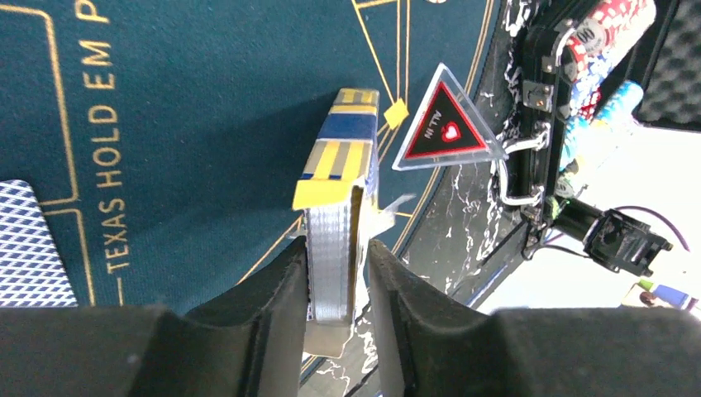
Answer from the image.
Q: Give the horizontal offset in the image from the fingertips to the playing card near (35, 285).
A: 4.3 inches to the left
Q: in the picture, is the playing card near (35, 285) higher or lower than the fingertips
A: lower
